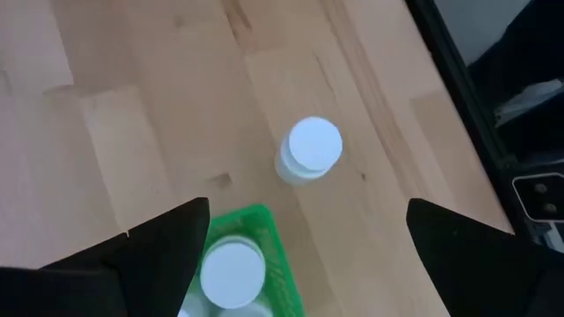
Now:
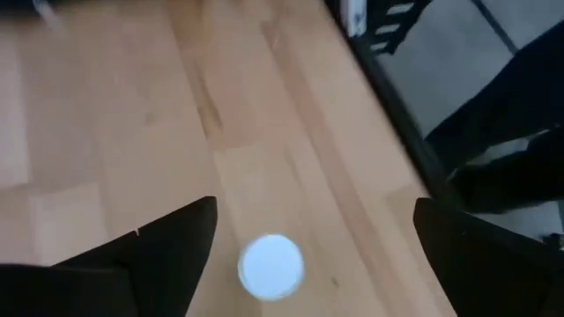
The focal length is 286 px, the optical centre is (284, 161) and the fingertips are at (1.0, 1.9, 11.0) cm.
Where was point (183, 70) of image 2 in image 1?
out of view
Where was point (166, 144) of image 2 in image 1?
[197, 49]
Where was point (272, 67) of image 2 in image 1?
out of view
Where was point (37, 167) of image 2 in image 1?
[77, 71]
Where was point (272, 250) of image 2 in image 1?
[316, 129]
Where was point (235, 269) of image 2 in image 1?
[270, 161]
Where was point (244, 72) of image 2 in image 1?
out of view
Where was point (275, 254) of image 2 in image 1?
[319, 132]
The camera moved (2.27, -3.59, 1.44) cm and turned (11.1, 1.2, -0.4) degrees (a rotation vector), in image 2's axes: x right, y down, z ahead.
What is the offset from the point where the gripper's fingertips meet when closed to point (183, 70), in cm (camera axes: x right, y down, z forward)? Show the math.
In image 1: out of view, so can't triangulate
Estimated depth ≈ 28.7 cm
Right of the camera = (x − centre x) × depth ÷ focal length = (183 − 284) × 28.7 ÷ 286 = -10.1 cm
Down from the camera = (y − centre y) × depth ÷ focal length = (70 − 161) × 28.7 ÷ 286 = -9.1 cm
From the fingertips = (right, down, depth) − fingertips = (-10.1, -9.1, 28.7) − (1.0, 1.9, 11.0) = (-11.1, -11.0, 17.7) cm
Between the fingers? no
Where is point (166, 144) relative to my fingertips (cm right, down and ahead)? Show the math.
In image 1: (197, 49)
Lens distortion: small
Corrected for the turn = (197, 49) rotated by (-11.1, -1.2, 0.4) degrees = (196, 108)
Shift in y = 108 − 144 = -36 px
Pixels from centre = 108 − 161 = -53 px
Depth = (focal length × move down − pixels from centre × move ahead) ÷ shift = (286 × (-3.59) − (-53) × 1.44) ÷ (-36) = (-1026.74 − (-76.32)) ÷ (-36) = -950.42 ÷ (-36) = 26.4 cm
Right of the camera = (x − centre x) × depth ÷ focal length = (166 − 284) × 26.4 ÷ 286 = -10.9 cm
Down from the camera = (y − centre y) × depth ÷ focal length = (144 − 161) × 26.4 ÷ 286 = -1.6 cm
From the fingertips = (right, down, depth) − fingertips = (-10.9, -1.6, 26.4) − (1.0, 1.9, 11.0) = (-11.9, -3.5, 15.4) cm
Between the fingers? no
